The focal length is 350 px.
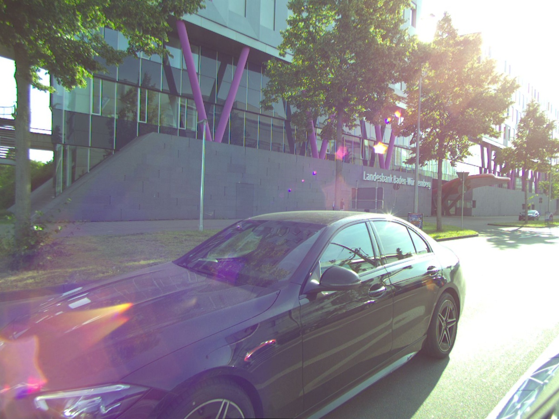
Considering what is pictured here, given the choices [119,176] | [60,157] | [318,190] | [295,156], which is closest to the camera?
[119,176]

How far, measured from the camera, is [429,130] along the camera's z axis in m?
22.5

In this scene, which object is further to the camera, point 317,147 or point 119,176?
point 317,147

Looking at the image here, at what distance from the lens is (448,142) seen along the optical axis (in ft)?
68.1

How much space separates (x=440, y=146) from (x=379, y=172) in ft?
51.4

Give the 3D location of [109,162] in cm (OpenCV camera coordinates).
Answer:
(-924, -245, 1828)

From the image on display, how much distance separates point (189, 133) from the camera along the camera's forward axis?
23327mm

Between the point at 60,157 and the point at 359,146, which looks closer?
the point at 60,157

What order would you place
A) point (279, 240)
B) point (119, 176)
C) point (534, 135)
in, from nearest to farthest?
point (279, 240)
point (119, 176)
point (534, 135)

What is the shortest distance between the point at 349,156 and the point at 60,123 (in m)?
25.2

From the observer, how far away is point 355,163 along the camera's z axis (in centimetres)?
3298

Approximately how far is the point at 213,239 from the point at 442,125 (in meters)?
18.7

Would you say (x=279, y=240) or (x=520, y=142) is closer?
(x=279, y=240)

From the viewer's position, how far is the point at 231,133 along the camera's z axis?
25698 mm

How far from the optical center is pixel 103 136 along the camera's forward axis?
65.0 feet

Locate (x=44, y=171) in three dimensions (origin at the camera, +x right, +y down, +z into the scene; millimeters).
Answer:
(-20605, -3140, 29182)

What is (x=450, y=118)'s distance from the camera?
18.5 metres

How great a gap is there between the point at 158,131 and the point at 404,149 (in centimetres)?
3306

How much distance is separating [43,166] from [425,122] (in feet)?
103

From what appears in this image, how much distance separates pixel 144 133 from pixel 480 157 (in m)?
55.2

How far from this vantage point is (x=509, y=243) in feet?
50.0

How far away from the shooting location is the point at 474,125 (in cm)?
1756

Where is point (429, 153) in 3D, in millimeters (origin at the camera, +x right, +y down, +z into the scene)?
(8761, -3149, 20774)
